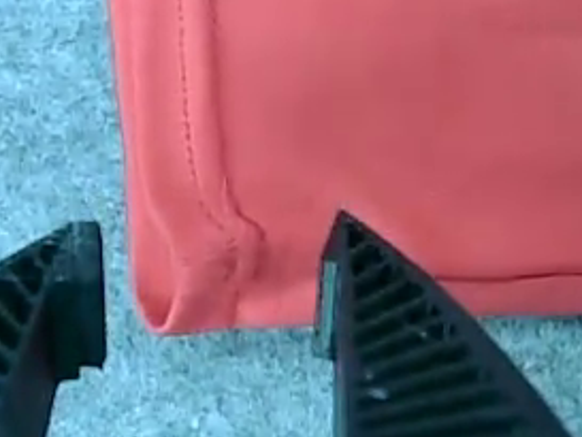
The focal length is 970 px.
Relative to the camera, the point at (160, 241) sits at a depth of 7.3 inches.
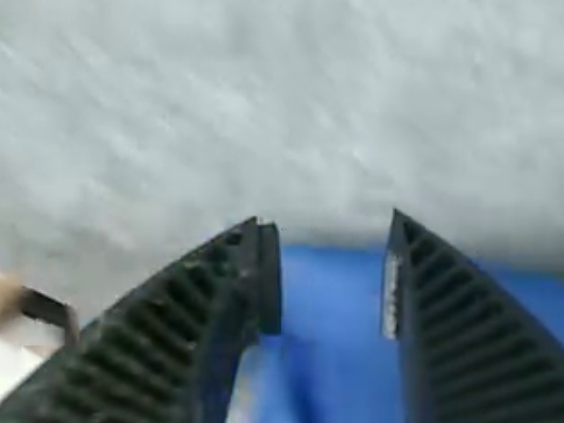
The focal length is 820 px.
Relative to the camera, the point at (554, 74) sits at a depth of 7.6 inches.
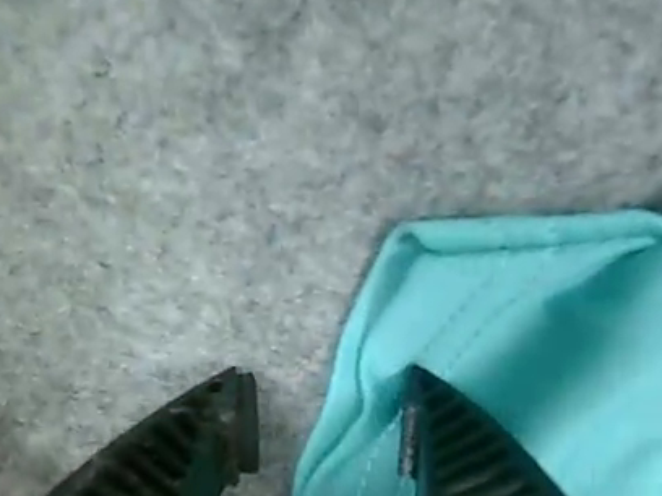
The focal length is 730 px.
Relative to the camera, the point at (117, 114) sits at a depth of 4.1 inches.
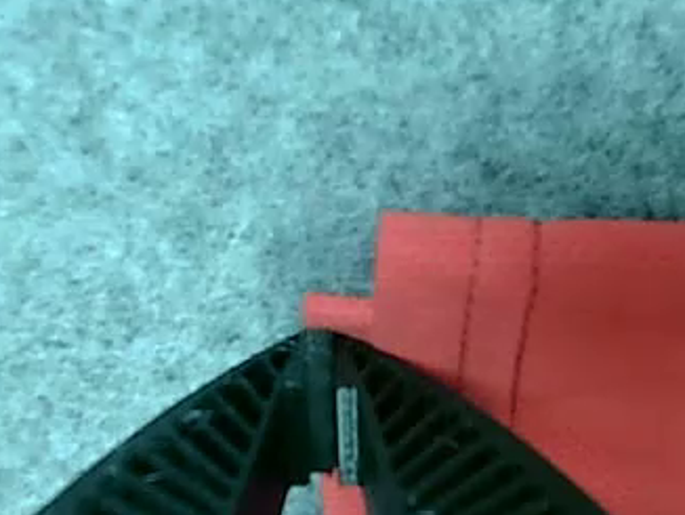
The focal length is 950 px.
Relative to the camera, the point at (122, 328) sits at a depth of 4.5 inches.
